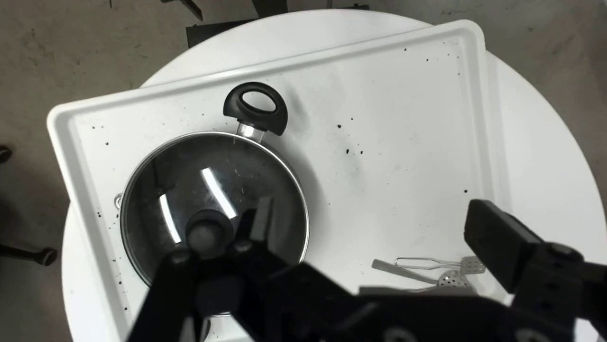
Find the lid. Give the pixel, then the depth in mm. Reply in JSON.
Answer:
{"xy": [189, 190], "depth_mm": 536}

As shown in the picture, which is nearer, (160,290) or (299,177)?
(160,290)

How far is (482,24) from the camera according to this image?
4.065 feet

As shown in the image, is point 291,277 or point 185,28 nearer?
point 291,277

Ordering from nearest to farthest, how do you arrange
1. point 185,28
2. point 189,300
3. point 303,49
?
point 189,300
point 303,49
point 185,28

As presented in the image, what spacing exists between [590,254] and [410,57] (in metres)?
0.432

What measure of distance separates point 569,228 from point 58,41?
5.253 feet

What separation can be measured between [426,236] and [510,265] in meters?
0.457

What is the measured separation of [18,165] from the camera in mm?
1370

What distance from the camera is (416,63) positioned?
518 mm

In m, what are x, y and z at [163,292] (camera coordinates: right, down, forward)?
(-0.037, 0.032, 0.093)

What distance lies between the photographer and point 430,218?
55.9cm

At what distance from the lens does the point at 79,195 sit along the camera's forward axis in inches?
21.93

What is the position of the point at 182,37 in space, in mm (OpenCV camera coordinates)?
(-439, -485, 1252)

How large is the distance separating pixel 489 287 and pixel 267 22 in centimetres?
54.2

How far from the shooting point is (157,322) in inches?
3.27

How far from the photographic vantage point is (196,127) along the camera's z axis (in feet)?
1.767

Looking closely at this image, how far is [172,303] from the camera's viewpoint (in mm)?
89
